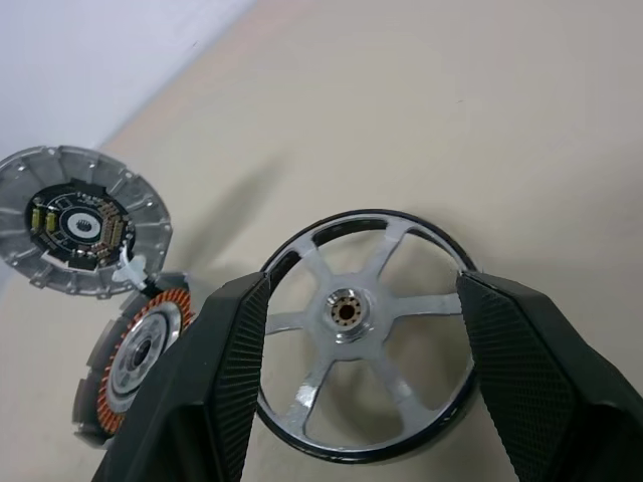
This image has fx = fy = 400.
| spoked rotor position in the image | <367, 345> |
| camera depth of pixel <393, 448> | 113 mm |
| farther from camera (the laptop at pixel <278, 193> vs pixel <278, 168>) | Not in view |
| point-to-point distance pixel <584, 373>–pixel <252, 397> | 58 mm |
